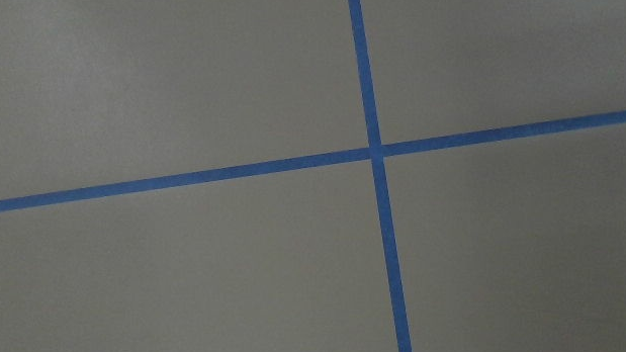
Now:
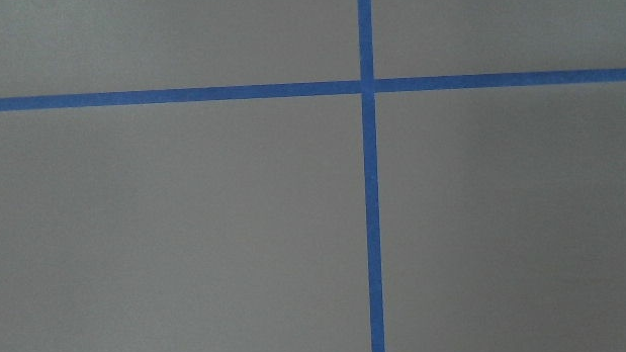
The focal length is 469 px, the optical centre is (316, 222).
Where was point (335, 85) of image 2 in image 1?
[346, 154]
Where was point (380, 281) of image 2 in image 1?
[408, 337]
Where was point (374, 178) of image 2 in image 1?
[391, 237]
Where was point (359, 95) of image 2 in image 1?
[369, 161]
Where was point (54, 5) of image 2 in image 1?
[88, 108]
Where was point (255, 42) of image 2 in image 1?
[269, 123]
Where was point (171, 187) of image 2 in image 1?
[200, 262]
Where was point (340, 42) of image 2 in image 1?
[347, 115]
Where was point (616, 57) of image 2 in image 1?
[610, 101]
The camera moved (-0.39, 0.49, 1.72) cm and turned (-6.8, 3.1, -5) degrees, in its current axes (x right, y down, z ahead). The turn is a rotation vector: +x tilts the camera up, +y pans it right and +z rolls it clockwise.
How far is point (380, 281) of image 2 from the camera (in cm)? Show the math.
In image 1: (408, 337)
Lens distortion: small
Without the rotation = (408, 337) rotated by (6.8, -3.1, 5) degrees = (373, 285)
Shift in x = 373 - 380 = -7 px, too small to triangulate
Depth by eye ~ 35.7 cm
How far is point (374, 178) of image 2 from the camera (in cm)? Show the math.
In image 1: (391, 237)
Lens distortion: small
Without the rotation = (391, 237) rotated by (6.8, -3.1, 5) degrees = (366, 187)
Shift in y = 187 - 178 = 9 px, too small to triangulate
Depth by eye ~ 35.5 cm
